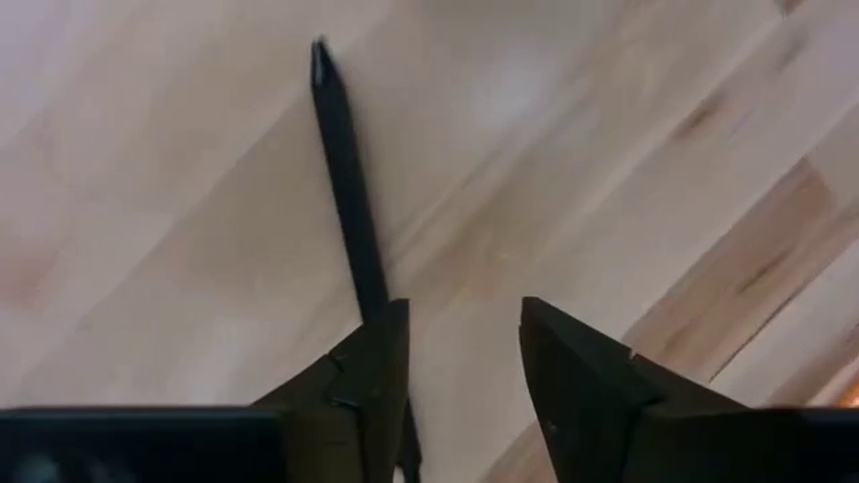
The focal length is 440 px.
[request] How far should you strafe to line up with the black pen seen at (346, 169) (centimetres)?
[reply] left 3.6 centimetres
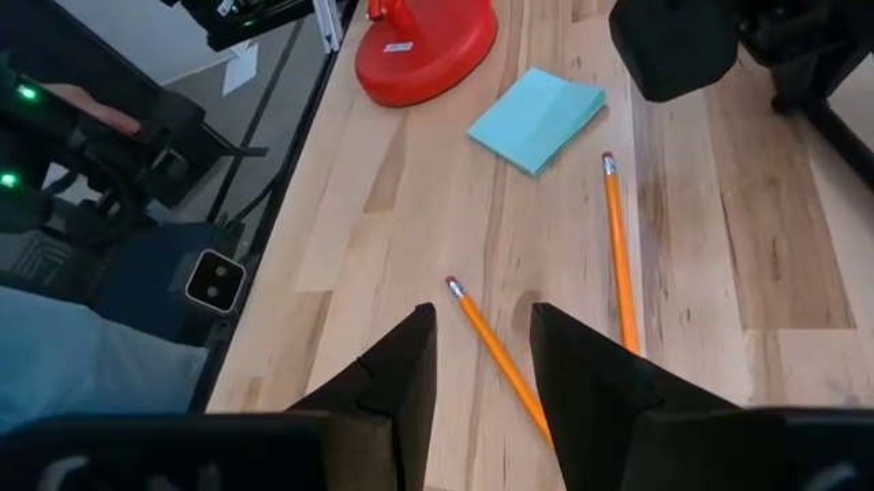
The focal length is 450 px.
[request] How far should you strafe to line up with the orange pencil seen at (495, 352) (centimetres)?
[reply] right 1.8 centimetres
